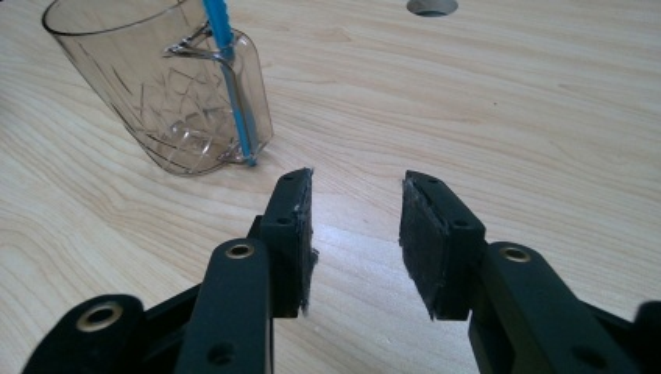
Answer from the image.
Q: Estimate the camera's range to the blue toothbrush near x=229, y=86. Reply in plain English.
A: The blue toothbrush near x=229, y=86 is at a depth of 0.16 m.
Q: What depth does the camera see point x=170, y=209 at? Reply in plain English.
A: Relative to the camera, point x=170, y=209 sits at a depth of 0.21 m.
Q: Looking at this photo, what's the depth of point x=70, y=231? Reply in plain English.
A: Point x=70, y=231 appears at a camera distance of 0.20 m.
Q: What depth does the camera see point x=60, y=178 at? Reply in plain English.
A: Point x=60, y=178 has a depth from the camera of 0.24 m.
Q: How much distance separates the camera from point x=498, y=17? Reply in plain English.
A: Along the camera's viewing axis, point x=498, y=17 is 0.31 m out.
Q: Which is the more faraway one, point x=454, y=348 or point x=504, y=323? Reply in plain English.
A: For point x=454, y=348 versus point x=504, y=323, the deeper object is point x=454, y=348.
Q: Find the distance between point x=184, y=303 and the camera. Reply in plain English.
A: The estimated depth of point x=184, y=303 from the camera is 0.07 m.
